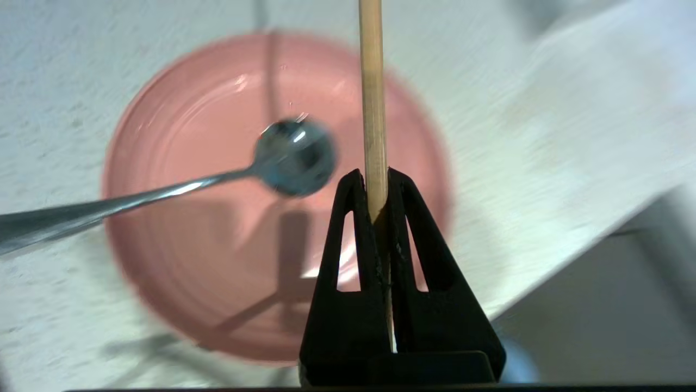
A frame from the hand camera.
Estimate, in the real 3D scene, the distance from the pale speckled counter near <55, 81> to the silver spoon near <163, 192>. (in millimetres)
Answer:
105 mm
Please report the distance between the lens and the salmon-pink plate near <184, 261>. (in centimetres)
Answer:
19.9 cm
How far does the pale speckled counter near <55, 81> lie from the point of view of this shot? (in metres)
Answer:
0.220 m
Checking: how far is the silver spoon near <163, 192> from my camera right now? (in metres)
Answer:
0.202 m
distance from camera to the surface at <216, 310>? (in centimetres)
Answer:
19.5 cm
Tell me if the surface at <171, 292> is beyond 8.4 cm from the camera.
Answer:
yes
